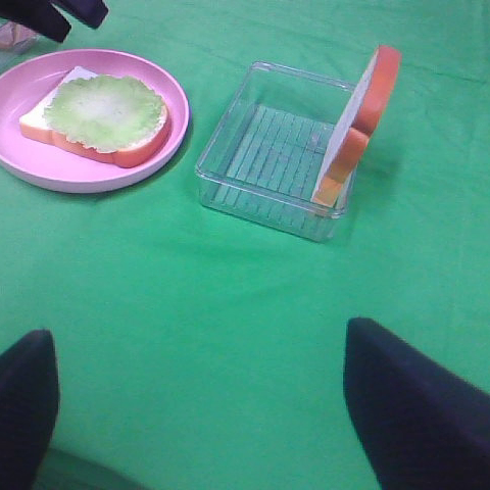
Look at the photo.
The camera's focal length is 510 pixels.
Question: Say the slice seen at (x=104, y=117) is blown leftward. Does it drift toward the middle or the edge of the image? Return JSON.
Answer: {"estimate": "the edge"}

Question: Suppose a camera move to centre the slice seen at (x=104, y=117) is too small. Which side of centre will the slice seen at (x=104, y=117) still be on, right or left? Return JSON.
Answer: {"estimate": "left"}

